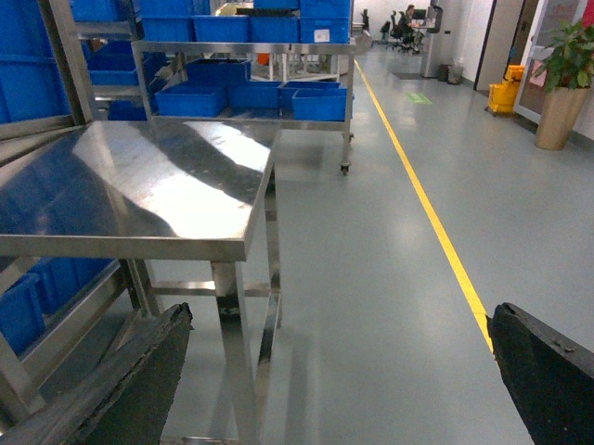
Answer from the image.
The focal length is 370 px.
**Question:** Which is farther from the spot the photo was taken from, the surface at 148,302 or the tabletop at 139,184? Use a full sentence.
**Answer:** Given the surface at 148,302 and the tabletop at 139,184, the farther one from the lens is the surface at 148,302.

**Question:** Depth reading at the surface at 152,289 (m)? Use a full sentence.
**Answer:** From the viewpoint of this photo, the surface at 152,289 is 1.35 m away.

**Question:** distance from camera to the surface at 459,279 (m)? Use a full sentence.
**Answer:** The camera sees the surface at 459,279 at a depth of 1.72 m.

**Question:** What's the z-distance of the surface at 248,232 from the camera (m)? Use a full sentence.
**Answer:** The distance between the lens and the surface at 248,232 is 0.55 m.

